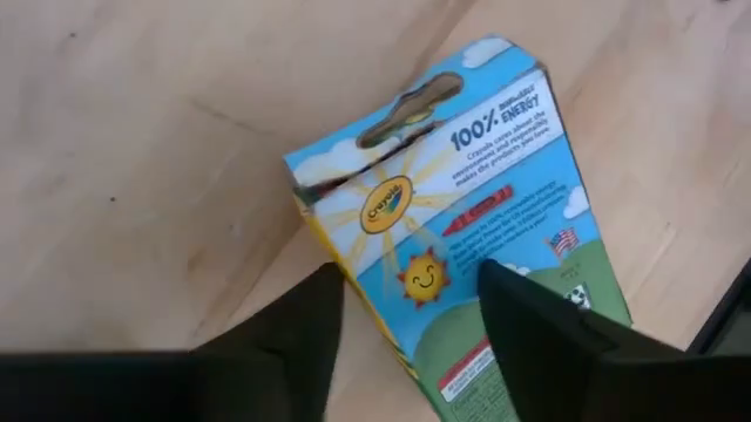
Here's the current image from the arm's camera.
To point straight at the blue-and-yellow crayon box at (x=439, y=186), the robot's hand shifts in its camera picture up.
